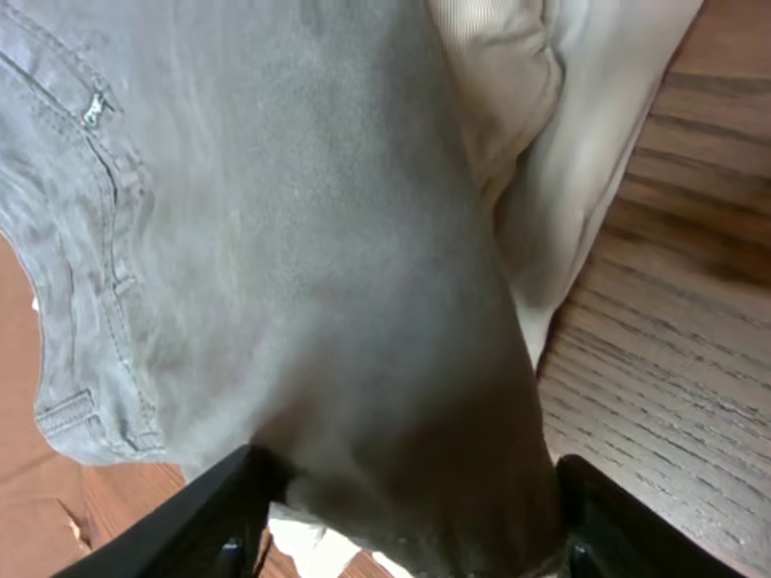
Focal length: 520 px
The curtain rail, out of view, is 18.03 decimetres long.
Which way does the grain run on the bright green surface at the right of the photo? The surface at the right is brown, not green, and its grain slants down towards the right.
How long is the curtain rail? The curtain rail is 18.03 decimetres long.
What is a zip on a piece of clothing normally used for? It is used to open and close the garment.
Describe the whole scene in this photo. A grey garment with a zip and stitched seams fills much of the view, with pale cream fabric beside it. It lies over a brown wood-grained surface, and two dark gripper fingers reach in from the bottom edge.
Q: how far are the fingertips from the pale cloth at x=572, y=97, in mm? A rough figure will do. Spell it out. eighty-seven millimetres
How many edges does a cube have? Twelve edges
